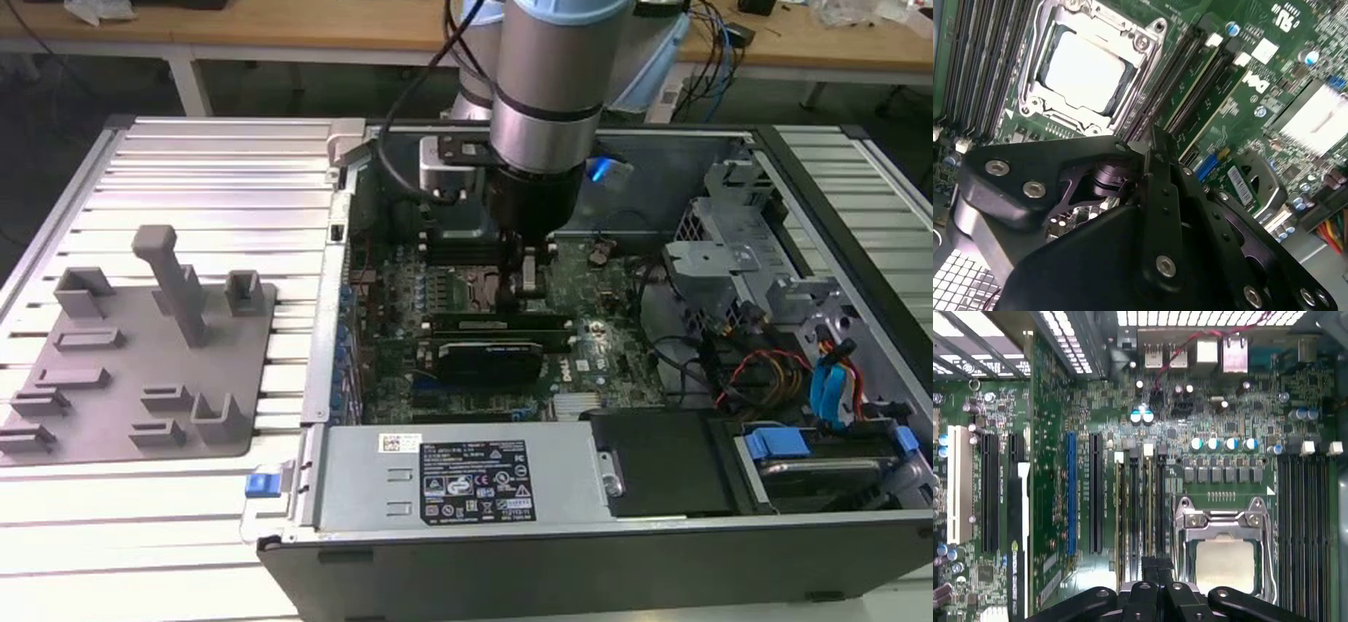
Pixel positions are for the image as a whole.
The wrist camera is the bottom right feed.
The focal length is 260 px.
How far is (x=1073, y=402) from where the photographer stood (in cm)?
20.0

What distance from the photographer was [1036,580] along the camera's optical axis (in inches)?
5.15

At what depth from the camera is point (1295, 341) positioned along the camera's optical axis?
0.177 meters

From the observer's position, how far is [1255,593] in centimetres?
18.9

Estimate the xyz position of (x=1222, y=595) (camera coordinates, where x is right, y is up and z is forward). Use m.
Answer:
(0.034, -0.051, 0.104)

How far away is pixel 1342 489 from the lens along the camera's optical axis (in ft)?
0.641

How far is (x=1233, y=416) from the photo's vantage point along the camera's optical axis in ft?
0.652

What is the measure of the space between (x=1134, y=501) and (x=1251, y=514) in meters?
0.088

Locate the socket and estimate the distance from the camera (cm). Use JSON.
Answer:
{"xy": [1224, 557], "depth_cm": 18.9}

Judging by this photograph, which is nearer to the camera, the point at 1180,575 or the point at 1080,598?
the point at 1080,598

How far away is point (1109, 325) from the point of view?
16.0 centimetres

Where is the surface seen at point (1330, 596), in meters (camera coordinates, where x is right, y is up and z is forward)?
(0.145, -0.096, 0.194)

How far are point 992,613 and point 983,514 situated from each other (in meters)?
0.073

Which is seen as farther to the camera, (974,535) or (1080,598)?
(974,535)

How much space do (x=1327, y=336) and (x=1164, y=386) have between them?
11.4 cm

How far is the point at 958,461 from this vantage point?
18.5 centimetres

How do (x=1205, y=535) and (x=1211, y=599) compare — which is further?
(x=1205, y=535)

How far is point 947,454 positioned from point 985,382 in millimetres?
62
